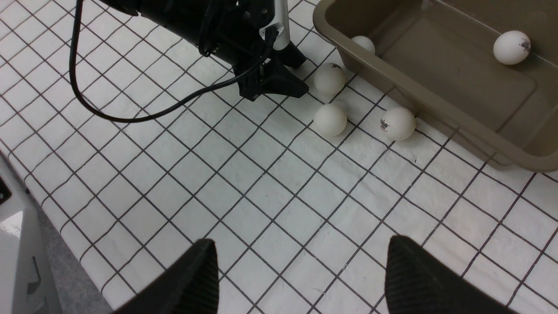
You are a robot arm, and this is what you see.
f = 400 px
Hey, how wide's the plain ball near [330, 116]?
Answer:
Probably around 3.4 cm.
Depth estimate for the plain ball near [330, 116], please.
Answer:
Its depth is about 41.1 cm.
